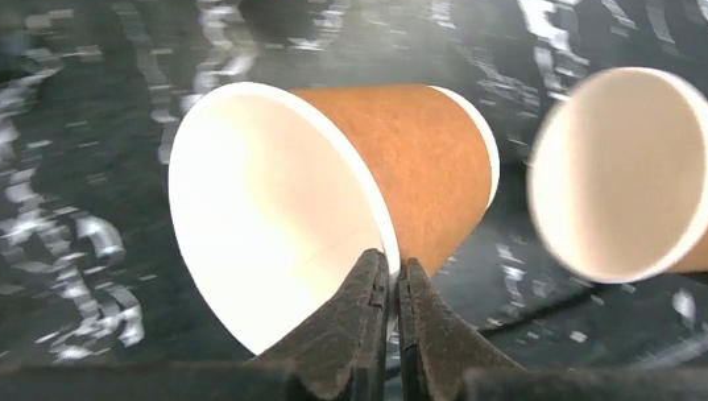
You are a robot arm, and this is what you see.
How do the point at (234, 273) and the point at (44, 46) compare, which is closer to the camera?
Options: the point at (234, 273) | the point at (44, 46)
the point at (234, 273)
Which of the two, the point at (644, 198) or the point at (563, 156), is further from the camera?
Options: the point at (563, 156) | the point at (644, 198)
the point at (563, 156)
How far away does the point at (128, 169) sit from the point where this was shot?
Options: 33.2 cm | 23.0 cm
33.2 cm
Along the viewing direction, how far away is the point at (630, 90)?
Options: 96.3 cm | 35.2 cm | 21.2 cm | 58.2 cm
21.2 cm
Give the depth of the point at (102, 190) relative to the camera.
Options: 64.2 cm | 33.1 cm | 124.4 cm
33.1 cm
